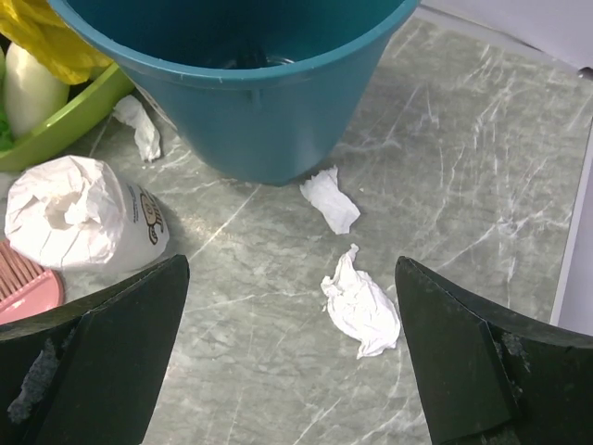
> I need to center on the white paper scrap located at column 361, row 311. Shift left or right? Answer in a sentence.
To center on the white paper scrap located at column 361, row 311, the arm must translate right.
> Is the gripper currently to the right of the white tissue roll located at column 77, row 217, so that it must move left? True or false?
true
> Could you tell me how far to the left or right the pink brush located at column 31, row 289 is from the fingers? Answer in a sentence.
The off-center distance of the pink brush located at column 31, row 289 from the gripper centerline is 31 cm to the left.
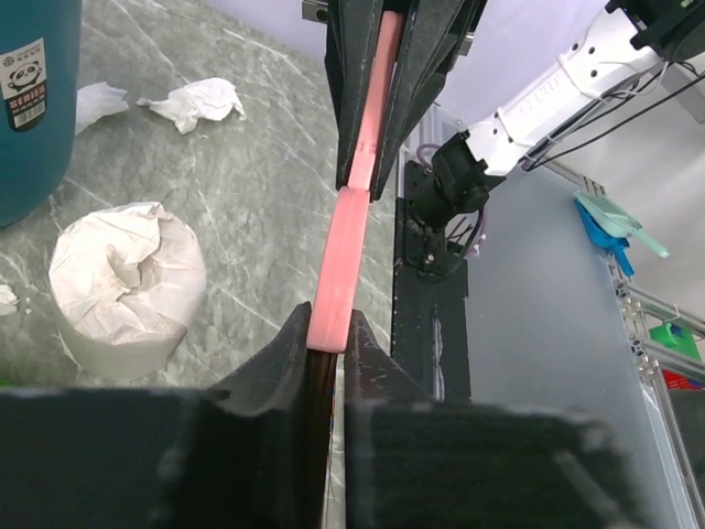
> I need to center on the white tissue roll located at column 128, row 267. Shift left or right? Answer in a sentence.
To center on the white tissue roll located at column 128, row 267, the arm must translate left.
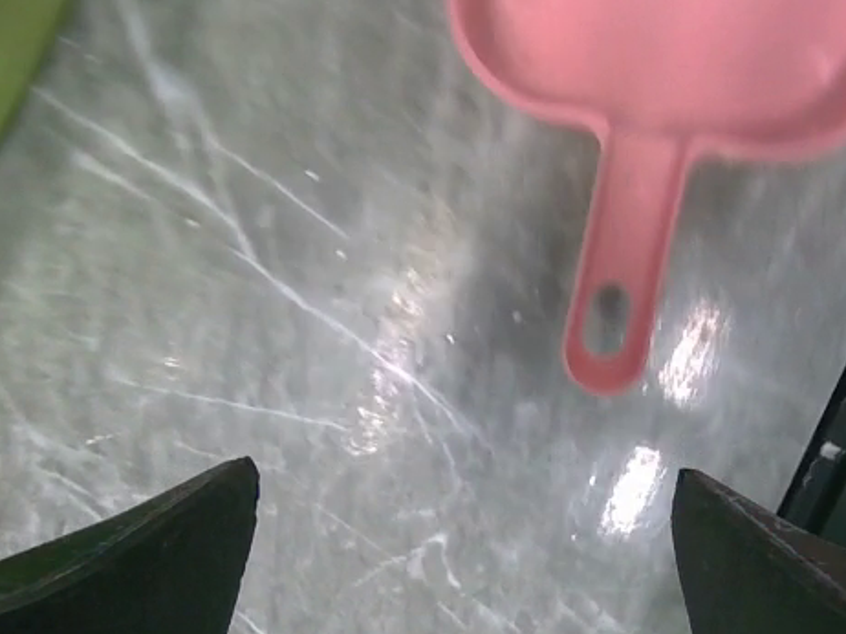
> I need to center on the green tray located at column 0, row 15. Shift left or right? Answer in a sentence.
To center on the green tray located at column 0, row 15, the arm must translate left.
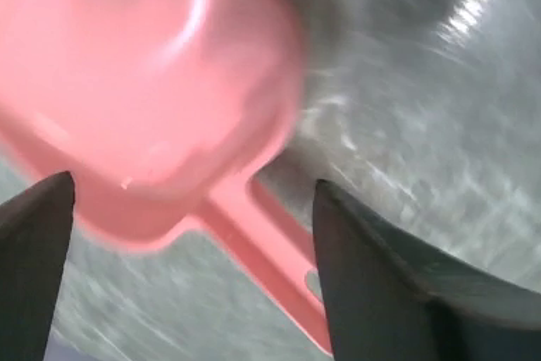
> I need to center on the pink dustpan located at column 124, row 58. Shift left or right? Answer in a sentence.
To center on the pink dustpan located at column 124, row 58, the arm must translate left.
